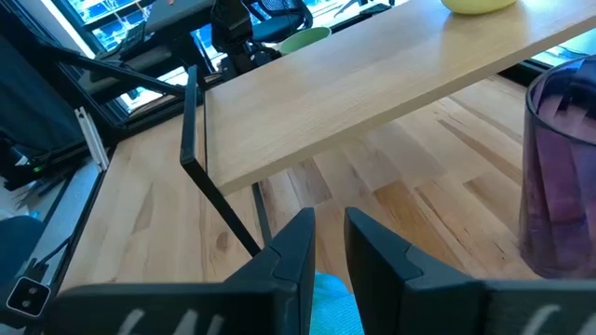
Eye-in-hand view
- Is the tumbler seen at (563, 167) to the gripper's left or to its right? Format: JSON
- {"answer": "right"}
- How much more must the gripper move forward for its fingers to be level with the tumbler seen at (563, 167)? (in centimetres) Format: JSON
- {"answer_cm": 5.9}
